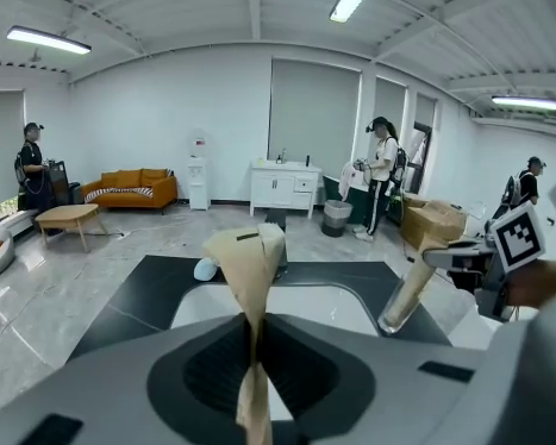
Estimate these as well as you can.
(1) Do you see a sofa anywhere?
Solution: yes
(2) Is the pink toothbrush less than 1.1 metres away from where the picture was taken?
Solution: no pink toothbrush in this image
